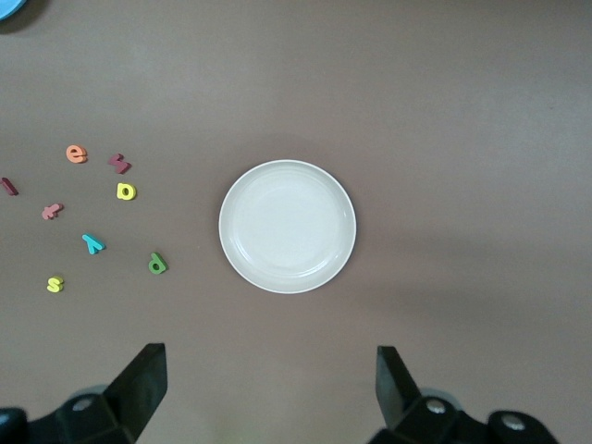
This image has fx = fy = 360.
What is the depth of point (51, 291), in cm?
59.0
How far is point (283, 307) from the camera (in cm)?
57.2
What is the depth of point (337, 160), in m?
0.52
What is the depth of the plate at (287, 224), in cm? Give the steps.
True size ≈ 19.7 cm
Edge pixels: (219, 226), (355, 226)
Apparent size = 355 − 219 = 136 px
Depth = focal length × true size ÷ apparent size = 360 × 19.7 ÷ 136 = 52.1 cm
